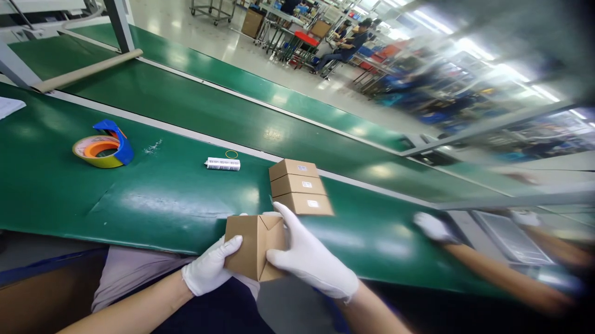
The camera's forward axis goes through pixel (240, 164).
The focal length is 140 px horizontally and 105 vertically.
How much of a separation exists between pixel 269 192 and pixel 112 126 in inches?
19.29

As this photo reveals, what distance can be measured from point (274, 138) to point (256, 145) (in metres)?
0.11

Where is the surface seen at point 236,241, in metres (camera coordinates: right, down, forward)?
(-0.007, 0.178, 0.250)

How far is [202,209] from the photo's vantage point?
0.38 metres

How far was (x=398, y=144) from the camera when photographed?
51.17 inches

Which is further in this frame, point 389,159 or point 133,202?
point 389,159

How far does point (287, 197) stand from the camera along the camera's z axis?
38.7cm

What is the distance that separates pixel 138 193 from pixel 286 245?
1.172 ft

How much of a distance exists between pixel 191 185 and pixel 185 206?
73 mm

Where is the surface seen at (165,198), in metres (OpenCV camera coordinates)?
(-0.188, 0.113, 0.362)

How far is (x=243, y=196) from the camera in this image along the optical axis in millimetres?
431

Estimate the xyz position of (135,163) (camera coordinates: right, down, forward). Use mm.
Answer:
(-284, -3, 391)

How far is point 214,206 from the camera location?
0.39 meters

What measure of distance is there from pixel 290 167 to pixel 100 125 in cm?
50.9

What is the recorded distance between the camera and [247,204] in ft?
1.40

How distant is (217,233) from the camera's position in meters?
0.37

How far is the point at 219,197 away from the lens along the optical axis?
1.332ft

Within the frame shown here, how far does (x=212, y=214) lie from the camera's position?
37.8 centimetres

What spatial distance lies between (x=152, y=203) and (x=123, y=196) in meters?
0.07
